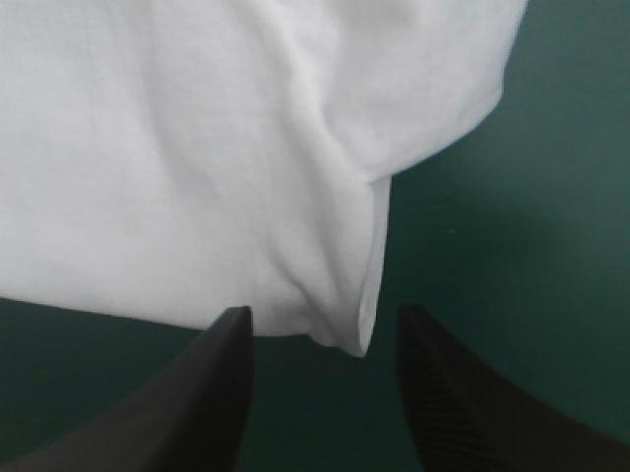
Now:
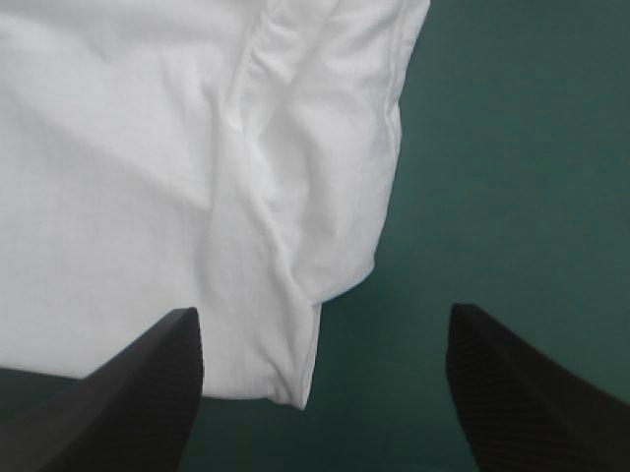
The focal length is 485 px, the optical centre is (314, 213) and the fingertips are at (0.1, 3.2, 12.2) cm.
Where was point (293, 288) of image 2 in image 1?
[332, 153]
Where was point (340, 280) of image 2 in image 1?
[429, 129]
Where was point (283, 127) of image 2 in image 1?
out of view
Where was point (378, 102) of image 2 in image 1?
out of view
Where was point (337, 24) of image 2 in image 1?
out of view
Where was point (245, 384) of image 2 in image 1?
[259, 317]
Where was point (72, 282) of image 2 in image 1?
out of view
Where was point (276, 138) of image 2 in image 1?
out of view
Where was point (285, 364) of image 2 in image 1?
[322, 290]
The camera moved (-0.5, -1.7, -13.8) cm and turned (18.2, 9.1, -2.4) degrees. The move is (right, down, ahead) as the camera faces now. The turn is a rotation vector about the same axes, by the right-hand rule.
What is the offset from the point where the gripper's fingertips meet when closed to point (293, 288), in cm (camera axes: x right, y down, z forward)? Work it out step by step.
Match in image 1: (332, 153)
Lens distortion: small
Without the rotation = (332, 153) rotated by (-18.2, -9.1, 2.4) degrees = (253, 308)
Parallax in x = 253 - 293 = -40 px
Pixels from centre = 253 - 314 = -61 px
Depth = (focal length · move right - pixels from centre · move ahead) / parallax = (485 · (-0.5) - (-61) · (-13.8)) / (-40) = (-242.5 - 841.8) / (-40) = -1084.3 / (-40) = 27.1 cm
Right of the camera = (x - centre x) · depth / focal length = (293 - 314) · 27.1 / 485 = -1.2 cm
Down from the camera = (y - centre y) · depth / focal length = (288 - 213) · 27.1 / 485 = 4.2 cm
From the fingertips = (right, down, depth) - fingertips = (-1.2, 4.2, 27.1) - (0.1, 3.2, 12.2) = (-1.3, 1.0, 14.9) cm
Would the fingertips close on that exact spot? no
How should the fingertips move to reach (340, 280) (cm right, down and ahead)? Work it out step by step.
Match in image 1: (429, 129)
Lens distortion: small
Without the rotation = (429, 129) rotated by (-18.2, -9.1, 2.4) degrees = (349, 288)
Parallax in x = 349 - 340 = 9 px, too small to triangulate
Estimated depth ≈ 26.2 cm
Right of the camera = (x - centre x) · depth / focal length = (340 - 314) · 26.2 / 485 = 1.4 cm
Down from the camera = (y - centre y) · depth / focal length = (280 - 213) · 26.2 / 485 = 3.6 cm
From the fingertips = (right, down, depth) - fingertips = (1.4, 3.6, 26.2) - (0.1, 3.2, 12.2) = (1.3, 0.4, 14.0) cm
Would the fingertips close on that exact spot? no
